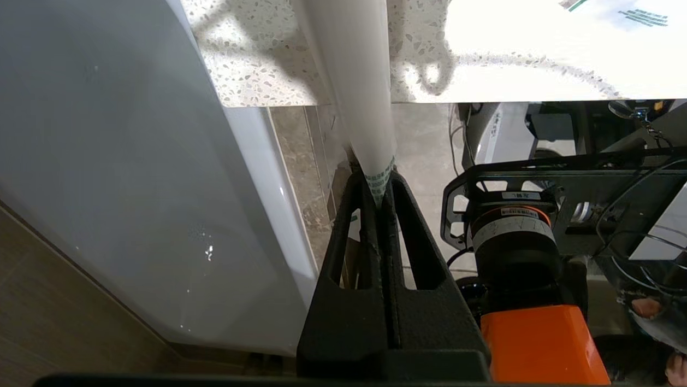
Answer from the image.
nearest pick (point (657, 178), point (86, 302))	Point (657, 178).
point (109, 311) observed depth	1.467 m.
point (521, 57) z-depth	0.230 m.
